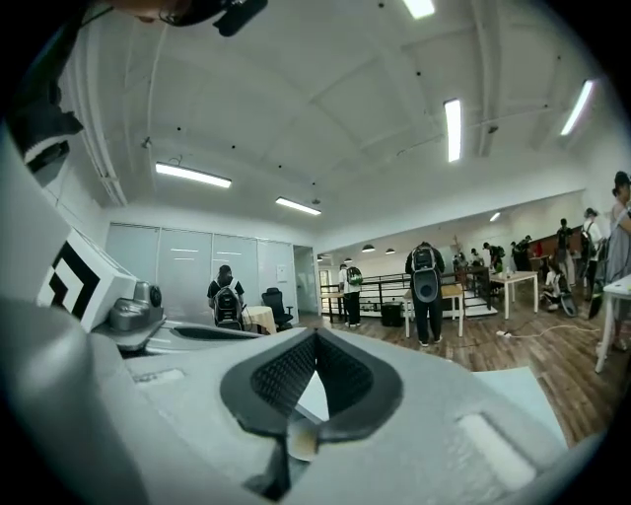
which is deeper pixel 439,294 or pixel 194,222 pixel 194,222
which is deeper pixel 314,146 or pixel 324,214 pixel 324,214
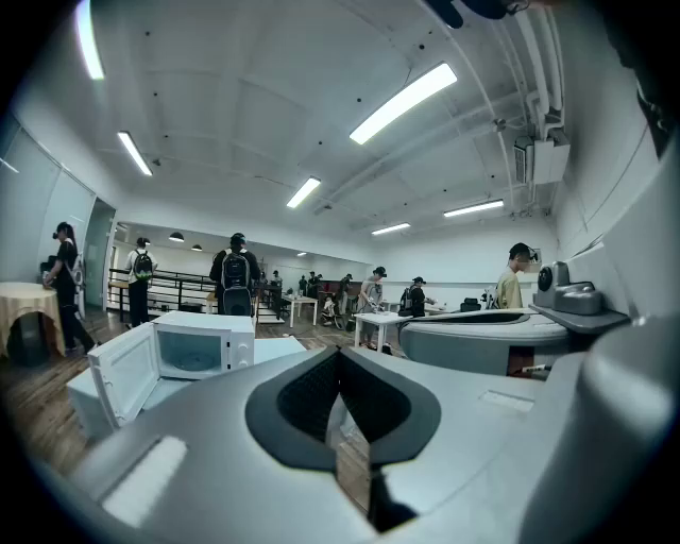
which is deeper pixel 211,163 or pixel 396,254 pixel 396,254
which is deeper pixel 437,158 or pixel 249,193 pixel 249,193
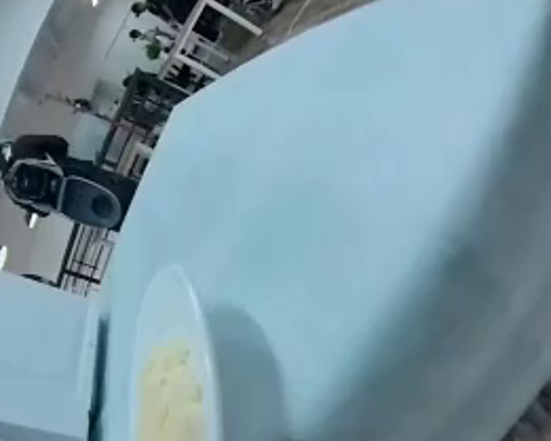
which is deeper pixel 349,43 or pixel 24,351 pixel 24,351
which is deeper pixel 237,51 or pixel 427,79 pixel 237,51
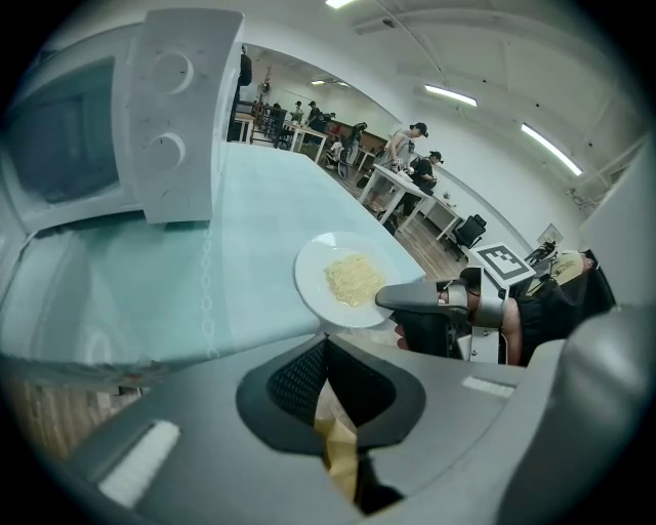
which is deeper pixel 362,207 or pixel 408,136 pixel 408,136
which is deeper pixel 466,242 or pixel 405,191 pixel 466,242
